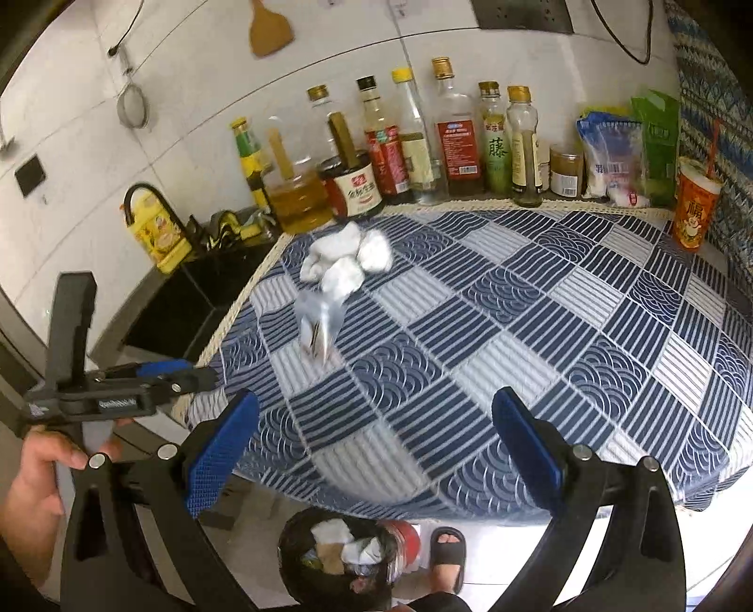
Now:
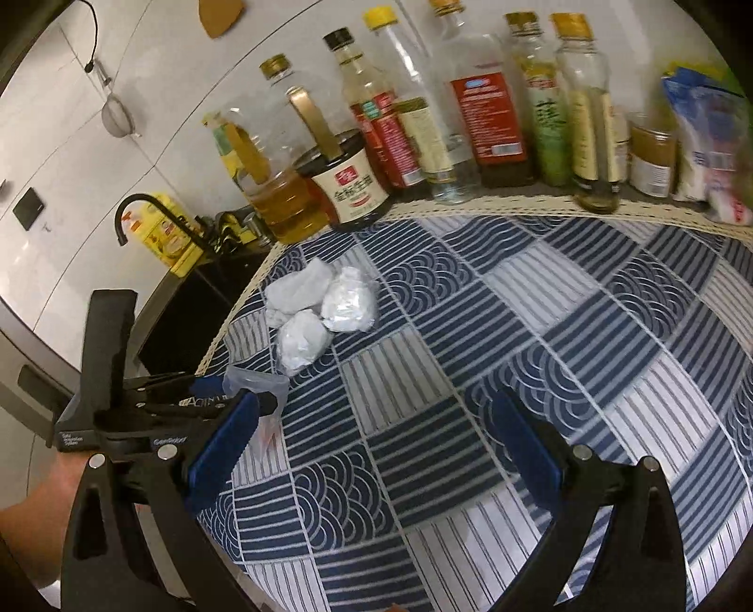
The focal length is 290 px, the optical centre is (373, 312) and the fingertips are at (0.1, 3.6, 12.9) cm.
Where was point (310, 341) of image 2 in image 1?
[353, 274]
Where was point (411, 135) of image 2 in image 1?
[408, 156]
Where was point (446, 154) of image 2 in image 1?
[430, 171]
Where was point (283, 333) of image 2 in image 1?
[329, 273]
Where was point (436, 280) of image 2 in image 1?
[428, 245]
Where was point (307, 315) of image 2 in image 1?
[348, 259]
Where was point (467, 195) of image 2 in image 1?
[439, 200]
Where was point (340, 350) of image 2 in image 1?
[369, 286]
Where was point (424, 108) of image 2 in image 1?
[421, 139]
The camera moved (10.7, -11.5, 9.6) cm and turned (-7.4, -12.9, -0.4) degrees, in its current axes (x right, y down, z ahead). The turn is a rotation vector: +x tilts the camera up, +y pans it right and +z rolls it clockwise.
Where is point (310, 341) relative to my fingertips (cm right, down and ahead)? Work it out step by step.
Match in image 1: (353, 274)
Lens distortion: small
With the camera's turn undone = (353, 274) rotated by (7.4, 12.9, 0.4) degrees = (420, 234)
Parallax in x = 420 - 310 = 110 px
Pixels from centre = 420 - 373 = 47 px
Depth = (focal length * move right - pixels from centre * move ahead) / parallax = (290 * 10.7 - 47 * 9.6) / 110 = (3103 - 451.2) / 110 = 2651.8 / 110 = 24.1 cm
Right of the camera ≈ -5.4 cm
Down from the camera ≈ 2.5 cm
Offset = (right, down, depth) - fingertips = (-5.4, 2.5, 24.1) - (0.1, 3.6, 12.9) = (-5.5, -1.1, 11.2) cm
Would closing now pinch that exact spot? no
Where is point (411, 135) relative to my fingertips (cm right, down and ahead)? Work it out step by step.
Match in image 1: (408, 156)
Lens distortion: noticeable, but triangulation still works here
With the camera's turn undone = (408, 156) rotated by (7.4, 12.9, 0.4) degrees = (485, 93)
Parallax in x = 485 - 411 = 74 px
Pixels from centre = 485 - 373 = 112 px
Depth = (focal length * move right - pixels from centre * move ahead) / parallax = (290 * 10.7 - 112 * 9.6) / 74 = (3103 - 1075.2) / 74 = 2027.8 / 74 = 27.4 cm
Right of the camera ≈ 4.1 cm
Down from the camera ≈ -19.5 cm
Offset = (right, down, depth) - fingertips = (4.1, -19.5, 27.4) - (0.1, 3.6, 12.9) = (4.0, -23.1, 14.5) cm
Would closing now pinch that exact spot? no
